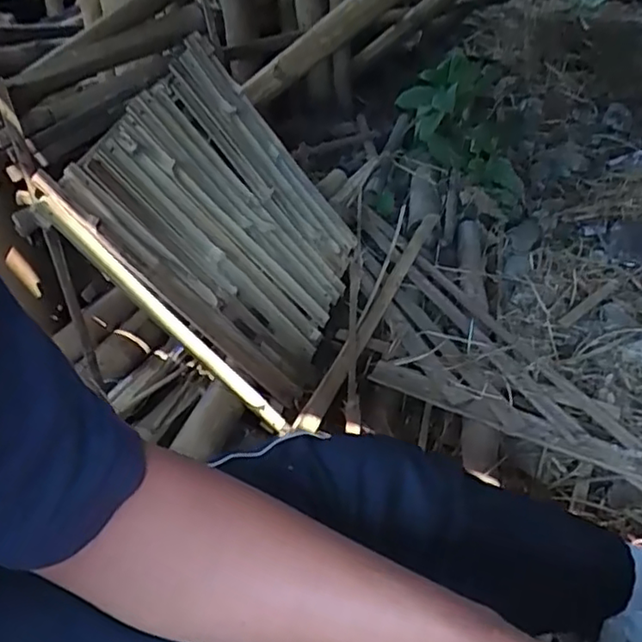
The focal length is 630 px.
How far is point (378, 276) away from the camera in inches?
48.11

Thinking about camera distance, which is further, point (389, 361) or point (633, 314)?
point (633, 314)

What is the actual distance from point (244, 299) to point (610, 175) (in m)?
1.02

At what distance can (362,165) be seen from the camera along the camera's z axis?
1.61m

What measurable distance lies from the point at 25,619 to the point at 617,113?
5.955 ft

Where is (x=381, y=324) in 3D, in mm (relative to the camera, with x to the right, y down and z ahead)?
(110, 5, 1141)

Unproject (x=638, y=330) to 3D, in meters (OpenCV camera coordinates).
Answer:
(0.585, 0.018, 1.162)

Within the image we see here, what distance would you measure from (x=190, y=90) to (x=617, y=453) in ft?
2.77

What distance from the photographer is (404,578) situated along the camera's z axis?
367 mm

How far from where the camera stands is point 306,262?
1.16m

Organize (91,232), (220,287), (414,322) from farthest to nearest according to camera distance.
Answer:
(414,322) > (220,287) > (91,232)

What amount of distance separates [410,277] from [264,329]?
1.083 feet

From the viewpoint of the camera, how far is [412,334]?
1.10 m

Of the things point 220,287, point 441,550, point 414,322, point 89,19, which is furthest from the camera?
point 89,19

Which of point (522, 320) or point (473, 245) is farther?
point (473, 245)

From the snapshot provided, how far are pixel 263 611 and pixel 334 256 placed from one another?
91.5 cm

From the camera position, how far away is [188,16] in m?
1.08

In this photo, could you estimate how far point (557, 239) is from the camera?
139.1cm

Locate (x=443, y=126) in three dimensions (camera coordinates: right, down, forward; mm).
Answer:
(275, -437, 1411)

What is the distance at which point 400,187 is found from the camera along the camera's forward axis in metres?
1.56

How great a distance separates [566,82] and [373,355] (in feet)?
4.72

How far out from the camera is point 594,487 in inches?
35.96

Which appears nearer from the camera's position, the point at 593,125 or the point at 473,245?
the point at 473,245
